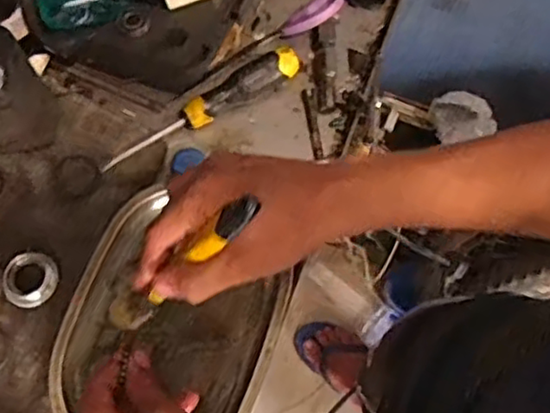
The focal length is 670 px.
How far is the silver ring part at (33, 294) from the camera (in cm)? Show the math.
Edges: (30, 251), (30, 309)
True span across the view ≈ 4.7 cm
Span in the image = 309 - 251 = 58 px
Distance = focal length × true span / span in the image = 670 × 4.7 / 58 = 54.3 cm
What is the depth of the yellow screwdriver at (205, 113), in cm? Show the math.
Edges: (101, 167), (300, 60)
True span across the view ≈ 20.1 cm
Span in the image = √((300 - 101)² + (167 - 60)²) = 226 px
Distance = focal length × true span / span in the image = 670 × 20.1 / 226 = 59.6 cm
